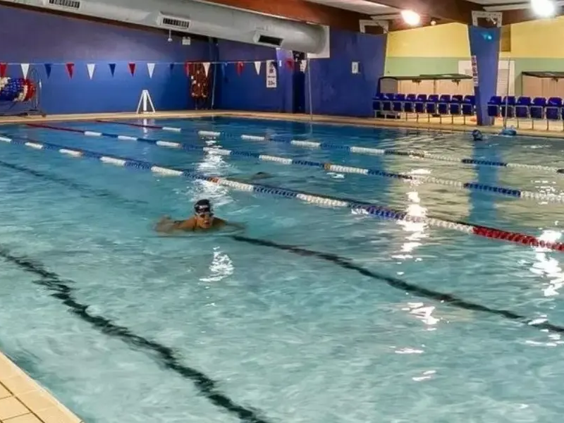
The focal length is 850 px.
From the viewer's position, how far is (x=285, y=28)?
2128 centimetres

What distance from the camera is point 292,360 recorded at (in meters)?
4.03

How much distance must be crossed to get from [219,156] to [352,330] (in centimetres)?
908

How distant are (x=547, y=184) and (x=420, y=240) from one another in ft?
12.0

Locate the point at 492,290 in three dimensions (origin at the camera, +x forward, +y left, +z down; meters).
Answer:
(5.23, -1.29, 0.48)

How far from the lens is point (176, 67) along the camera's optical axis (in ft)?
84.3

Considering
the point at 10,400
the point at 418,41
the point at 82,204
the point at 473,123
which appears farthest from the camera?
the point at 418,41

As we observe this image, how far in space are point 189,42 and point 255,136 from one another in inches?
383

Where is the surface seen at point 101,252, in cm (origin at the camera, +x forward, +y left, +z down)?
(637, 134, 30)

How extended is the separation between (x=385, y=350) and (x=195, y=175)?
688 centimetres

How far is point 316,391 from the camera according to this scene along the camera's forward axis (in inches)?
143

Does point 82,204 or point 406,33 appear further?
point 406,33

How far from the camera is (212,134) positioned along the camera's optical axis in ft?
57.9

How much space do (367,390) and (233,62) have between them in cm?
2271

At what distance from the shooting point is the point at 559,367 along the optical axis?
12.8ft

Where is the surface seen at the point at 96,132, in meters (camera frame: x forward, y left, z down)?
(18.04, 3.92, -1.67)

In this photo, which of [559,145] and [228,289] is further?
[559,145]

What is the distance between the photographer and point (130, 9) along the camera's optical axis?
62.3 feet

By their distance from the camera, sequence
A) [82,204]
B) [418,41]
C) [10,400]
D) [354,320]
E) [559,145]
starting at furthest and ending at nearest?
[418,41] → [559,145] → [82,204] → [354,320] → [10,400]

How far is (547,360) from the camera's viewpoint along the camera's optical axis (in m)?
3.98

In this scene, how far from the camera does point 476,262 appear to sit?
5.94 metres

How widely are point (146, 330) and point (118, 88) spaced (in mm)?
21106

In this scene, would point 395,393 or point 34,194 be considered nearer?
point 395,393
